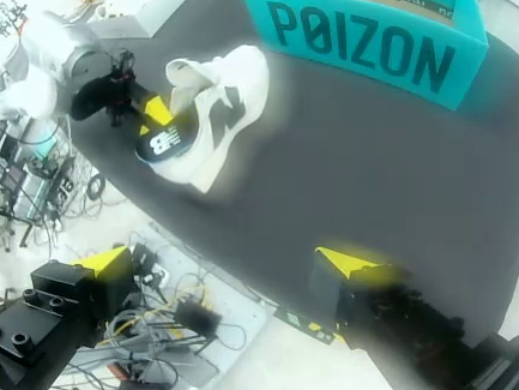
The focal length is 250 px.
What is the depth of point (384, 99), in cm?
35.5
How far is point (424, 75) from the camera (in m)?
0.28
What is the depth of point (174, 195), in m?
0.44
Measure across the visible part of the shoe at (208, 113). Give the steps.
True size ≈ 21.2 cm
Edge pixels: (192, 183), (222, 57)
Apparent size = √((222 − 192)² + (183 − 57)²) = 130 px
